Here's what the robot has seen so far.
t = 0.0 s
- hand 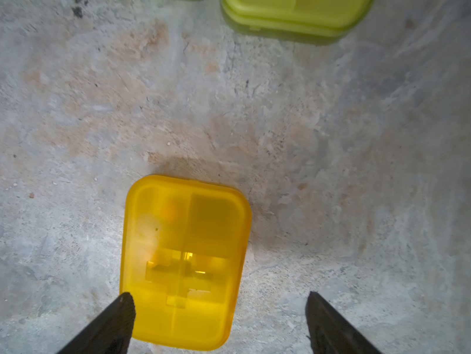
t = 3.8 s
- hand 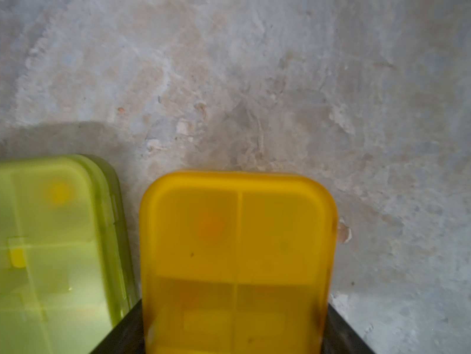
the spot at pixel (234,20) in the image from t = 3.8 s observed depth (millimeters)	96
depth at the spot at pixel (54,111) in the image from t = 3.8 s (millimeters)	100
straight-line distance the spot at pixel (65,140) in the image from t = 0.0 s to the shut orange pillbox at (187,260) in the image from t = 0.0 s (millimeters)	105
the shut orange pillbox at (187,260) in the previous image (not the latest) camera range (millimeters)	109
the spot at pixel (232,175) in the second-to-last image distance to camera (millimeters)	127
